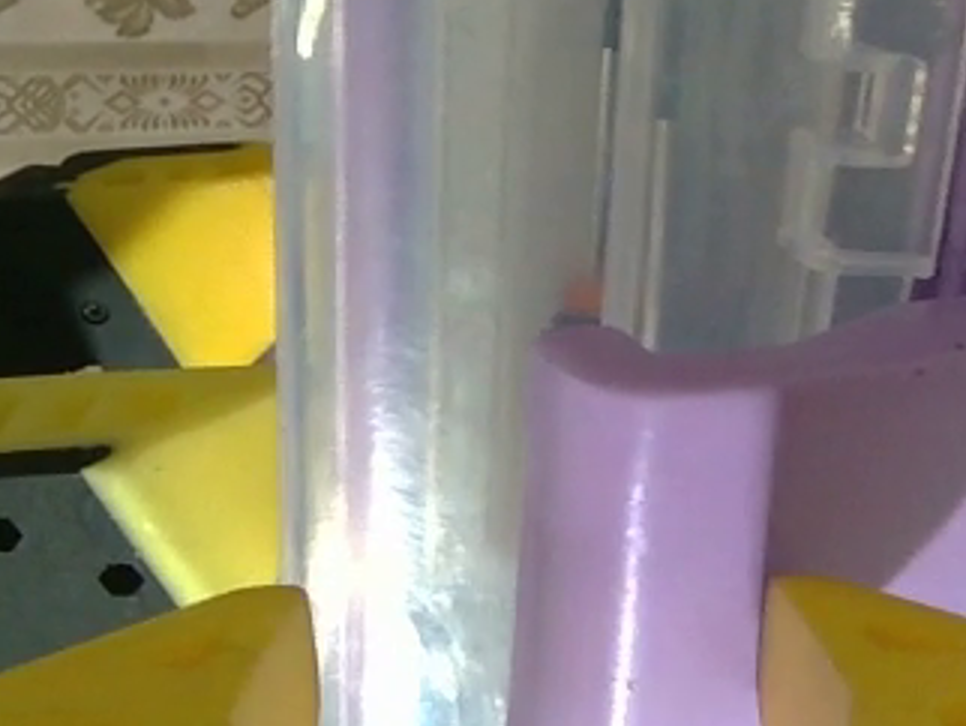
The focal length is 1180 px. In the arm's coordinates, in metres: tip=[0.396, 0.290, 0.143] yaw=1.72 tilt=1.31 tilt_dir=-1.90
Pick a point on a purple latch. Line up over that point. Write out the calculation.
Purple latch: at (667, 583)
Spot straight below the gripper: (564, 634)
Gap right in the picture ≈ 0.005 m
Gap up in the picture ≈ 0.005 m
Picture right, in the arm's axes = (cos(yaw), sin(yaw)) = (cos(1.72), sin(1.72)) = (-0.149, 0.989)
Picture up, in the arm's axes = (-sin(yaw), cos(yaw)) = (-0.989, -0.149)
Move = gap right × picture right + gap up × picture up = 0.005 × (-0.149, 0.989) + 0.005 × (-0.989, -0.149) = (-0.006, 0.004) m
New position = tip + move = (0.396, 0.290) + (-0.006, 0.004) = (0.390, 0.294) m
Length of the move = √((-0.006)² + 0.004²) = 0.007 m
Lined up before the move (within 0.02 m)? 0.007 < 0.02, so yes
